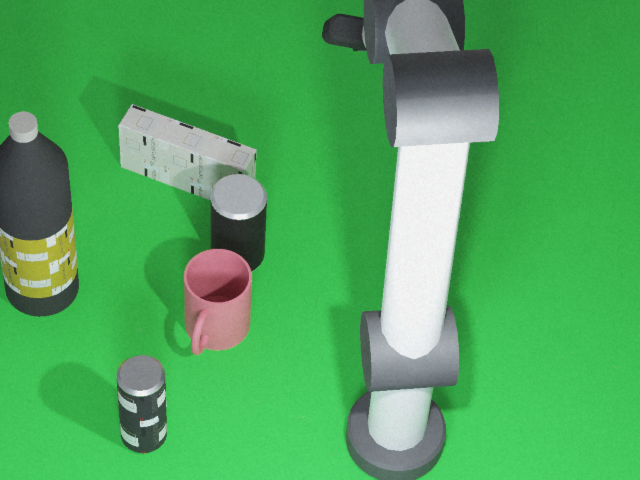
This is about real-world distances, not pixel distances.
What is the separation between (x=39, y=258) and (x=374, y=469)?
448 mm

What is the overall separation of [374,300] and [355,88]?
0.331 meters

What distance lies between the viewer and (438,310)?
2.028 meters

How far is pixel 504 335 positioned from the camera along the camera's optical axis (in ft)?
7.771

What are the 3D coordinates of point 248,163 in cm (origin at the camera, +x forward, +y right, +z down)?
(239.4, -8.6, -9.2)

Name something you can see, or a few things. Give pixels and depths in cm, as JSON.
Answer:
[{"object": "box", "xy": [180, 152], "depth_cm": 241.0}]

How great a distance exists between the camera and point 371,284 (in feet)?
7.882

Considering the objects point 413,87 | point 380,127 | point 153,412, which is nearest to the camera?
point 413,87

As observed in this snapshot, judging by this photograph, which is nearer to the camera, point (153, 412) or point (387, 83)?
point (387, 83)

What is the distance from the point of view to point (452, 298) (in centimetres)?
239.6

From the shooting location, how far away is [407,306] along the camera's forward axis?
6.594 ft

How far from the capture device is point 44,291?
91.01 inches

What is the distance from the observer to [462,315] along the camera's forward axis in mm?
2382

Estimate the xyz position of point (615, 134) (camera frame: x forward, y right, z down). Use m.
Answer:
(2.556, 0.380, -0.136)

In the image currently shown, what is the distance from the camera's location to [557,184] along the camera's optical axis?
250.4 cm

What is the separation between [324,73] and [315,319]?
383 millimetres

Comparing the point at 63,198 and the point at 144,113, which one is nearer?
the point at 63,198

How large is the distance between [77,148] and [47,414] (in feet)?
1.270
